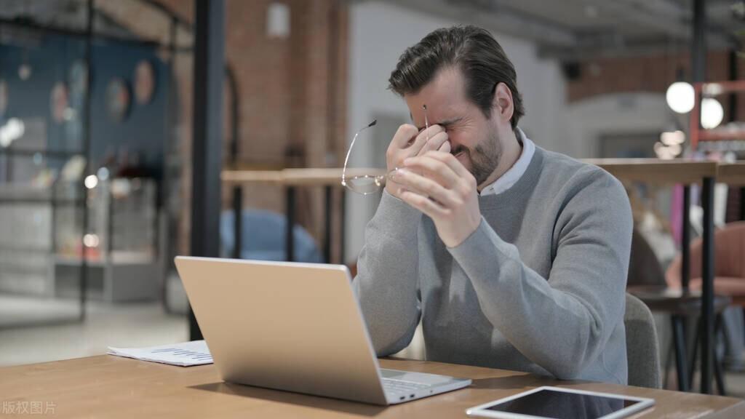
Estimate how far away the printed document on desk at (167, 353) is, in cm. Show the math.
Edges: (109, 353), (207, 346)
Real size ≈ 15.6 cm
Size in pixels = √((207 - 109)² + (353 - 346)²) = 98 px
Focal length ≈ 900 px
Distance from the camera = focal length × real size / size in pixels = 900 × 15.6 / 98 = 143.3 cm
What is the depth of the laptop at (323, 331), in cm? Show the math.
Edges: (204, 340), (470, 381)
Real size ≈ 32.7 cm
Size in pixels = √((470 - 204)² + (381 - 340)²) = 269 px
Distance from the camera = focal length × real size / size in pixels = 900 × 32.7 / 269 = 109.4 cm
